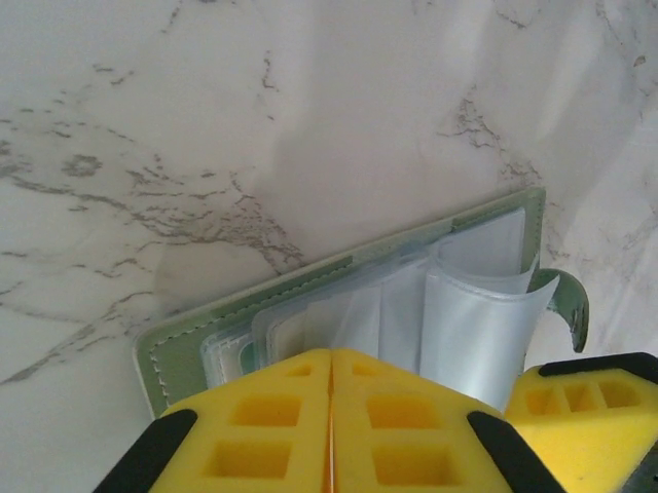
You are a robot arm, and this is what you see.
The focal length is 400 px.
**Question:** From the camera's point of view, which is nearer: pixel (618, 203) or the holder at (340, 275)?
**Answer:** The holder at (340, 275) is closer.

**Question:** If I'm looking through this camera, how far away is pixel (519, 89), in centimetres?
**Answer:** 15 cm.

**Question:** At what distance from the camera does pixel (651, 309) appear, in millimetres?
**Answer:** The camera is 338 mm from pixel (651, 309).

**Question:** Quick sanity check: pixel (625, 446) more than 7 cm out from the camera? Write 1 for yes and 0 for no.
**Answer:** 1

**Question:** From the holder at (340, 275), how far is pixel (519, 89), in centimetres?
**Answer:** It comes to 10 cm.

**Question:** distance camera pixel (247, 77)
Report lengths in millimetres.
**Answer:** Depth: 85 mm.

